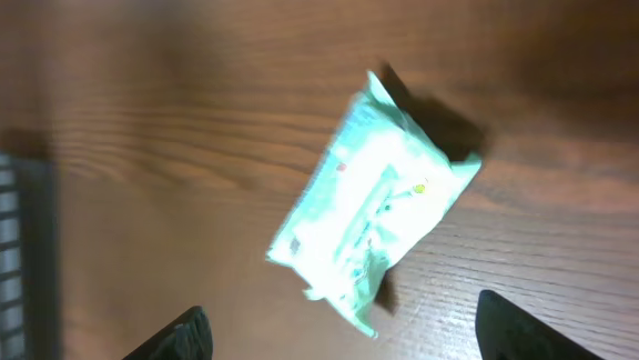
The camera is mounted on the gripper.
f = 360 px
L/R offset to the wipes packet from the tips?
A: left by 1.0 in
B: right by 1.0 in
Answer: B
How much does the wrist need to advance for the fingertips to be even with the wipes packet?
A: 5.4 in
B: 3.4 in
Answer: B
